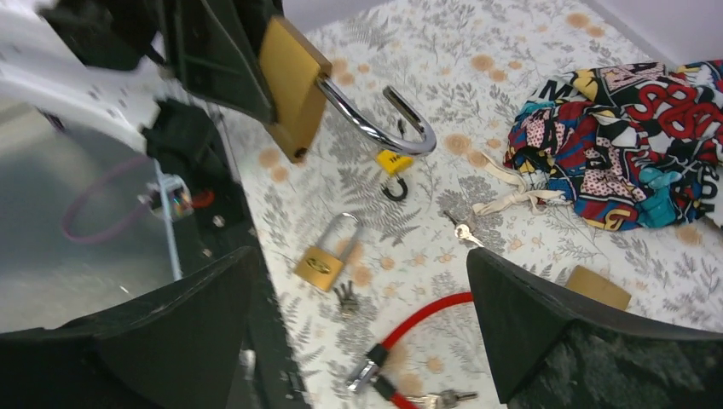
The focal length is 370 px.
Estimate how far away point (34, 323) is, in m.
0.520
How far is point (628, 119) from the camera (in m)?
0.443
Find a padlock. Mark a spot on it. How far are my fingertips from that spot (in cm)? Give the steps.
Where the fingertips would meet: at (362, 254), depth ≈ 14.9 cm
Padlock: at (320, 267), depth ≈ 49.4 cm
Ahead = object depth − fingertip depth = 49.4 − 14.9 = 34.5 cm
Right of the fingertips ≈ -5.9 cm
Down from the fingertips ≈ 6.1 cm
Distance = √(ahead² + right² + down²) = √(34.5² + (-5.9)² + 6.1²) = 35.5 cm
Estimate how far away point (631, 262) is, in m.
0.463
